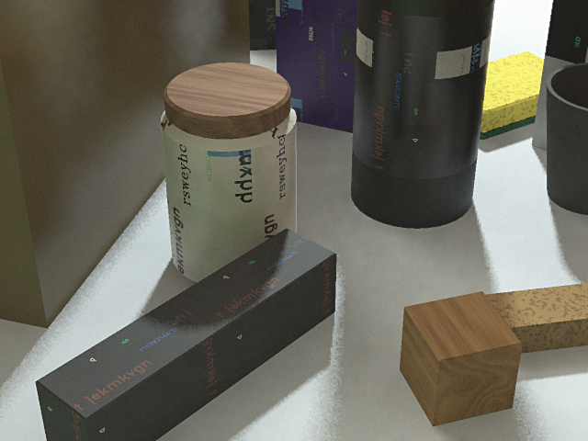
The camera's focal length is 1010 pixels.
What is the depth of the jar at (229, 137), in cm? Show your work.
Physical size ≈ 12.0 cm
Endpoints: (223, 62), (239, 255)
Apparent size = √((239 - 223)² + (255 - 62)²) = 194 px
Distance = focal length × physical size / apparent size = 1010 × 12.0 / 194 = 62.5 cm
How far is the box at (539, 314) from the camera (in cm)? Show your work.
Physical size ≈ 3.9 cm
Endpoints: (536, 288), (543, 350)
Apparent size = √((543 - 536)² + (350 - 288)²) = 62 px
Distance = focal length × physical size / apparent size = 1010 × 3.9 / 62 = 63.5 cm
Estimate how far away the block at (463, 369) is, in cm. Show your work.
Physical size ≈ 6.5 cm
Endpoints: (449, 297), (473, 416)
Apparent size = √((473 - 449)² + (416 - 297)²) = 121 px
Distance = focal length × physical size / apparent size = 1010 × 6.5 / 121 = 54.3 cm
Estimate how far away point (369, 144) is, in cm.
68.0
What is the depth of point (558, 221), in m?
0.705
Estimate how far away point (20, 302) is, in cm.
60.4
